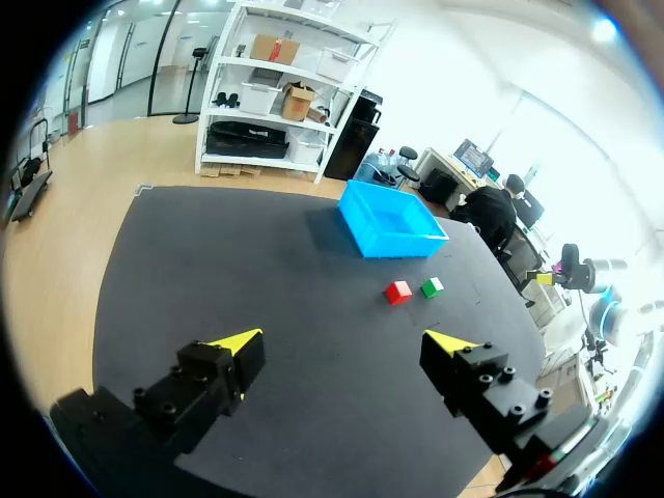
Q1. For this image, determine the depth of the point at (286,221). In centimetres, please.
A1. 40.0 centimetres

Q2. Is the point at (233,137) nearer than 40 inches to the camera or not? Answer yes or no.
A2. No

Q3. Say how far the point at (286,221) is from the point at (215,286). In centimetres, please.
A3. 19.2 centimetres

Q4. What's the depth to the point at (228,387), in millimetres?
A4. 63 millimetres

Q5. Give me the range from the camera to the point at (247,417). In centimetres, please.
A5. 16.7 centimetres

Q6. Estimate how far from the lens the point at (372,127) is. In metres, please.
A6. 1.804 metres

